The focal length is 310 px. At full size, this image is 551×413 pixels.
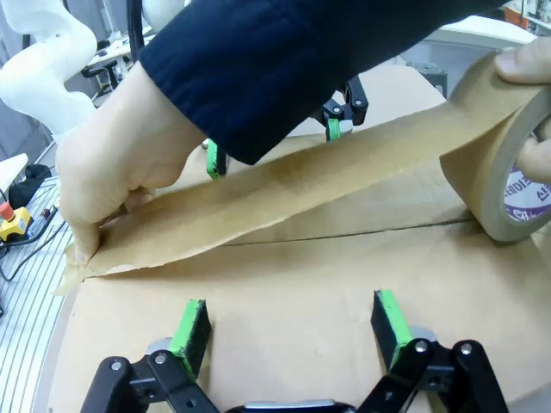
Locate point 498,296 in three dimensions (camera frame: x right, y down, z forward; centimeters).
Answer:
(12.9, 4.9, 14.4)

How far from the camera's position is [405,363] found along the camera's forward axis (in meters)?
0.087

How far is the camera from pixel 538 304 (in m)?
0.134

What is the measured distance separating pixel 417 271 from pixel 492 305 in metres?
0.050

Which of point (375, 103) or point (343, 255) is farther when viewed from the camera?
point (375, 103)

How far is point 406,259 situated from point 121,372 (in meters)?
0.159

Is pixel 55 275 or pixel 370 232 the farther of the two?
pixel 55 275

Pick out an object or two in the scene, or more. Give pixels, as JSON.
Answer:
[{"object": "tape roll", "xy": [508, 155]}]

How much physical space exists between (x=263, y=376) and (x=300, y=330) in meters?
0.030

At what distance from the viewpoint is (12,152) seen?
7.426ft

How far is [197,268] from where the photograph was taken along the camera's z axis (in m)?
0.190

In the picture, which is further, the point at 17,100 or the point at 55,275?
the point at 55,275

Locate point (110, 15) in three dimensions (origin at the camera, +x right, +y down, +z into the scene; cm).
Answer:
(-227.0, -272.1, 325.8)

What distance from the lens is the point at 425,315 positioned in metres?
0.147

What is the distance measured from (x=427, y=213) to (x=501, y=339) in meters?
0.099

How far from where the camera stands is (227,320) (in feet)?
0.529

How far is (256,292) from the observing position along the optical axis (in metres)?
0.172

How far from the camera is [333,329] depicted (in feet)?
0.495
